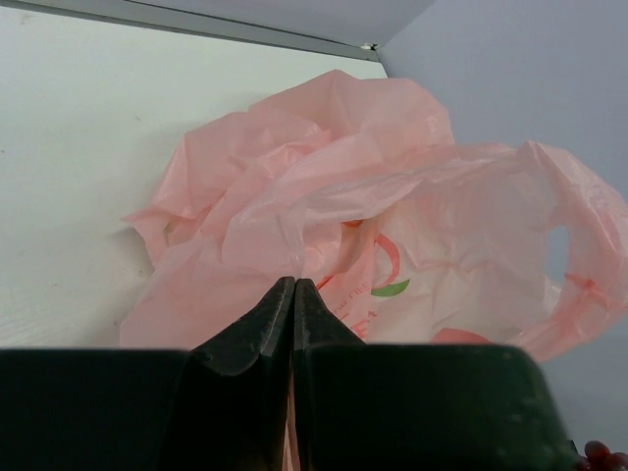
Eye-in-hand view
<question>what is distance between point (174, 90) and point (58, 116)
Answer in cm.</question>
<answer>11 centimetres</answer>
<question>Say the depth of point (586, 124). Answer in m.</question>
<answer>0.49 metres</answer>
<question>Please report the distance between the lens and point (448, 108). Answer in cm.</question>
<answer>60 centimetres</answer>
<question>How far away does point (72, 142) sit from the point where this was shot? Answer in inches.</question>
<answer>11 inches</answer>
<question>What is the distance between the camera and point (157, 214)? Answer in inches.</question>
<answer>11 inches</answer>
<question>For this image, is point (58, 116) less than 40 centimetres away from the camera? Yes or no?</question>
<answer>Yes</answer>
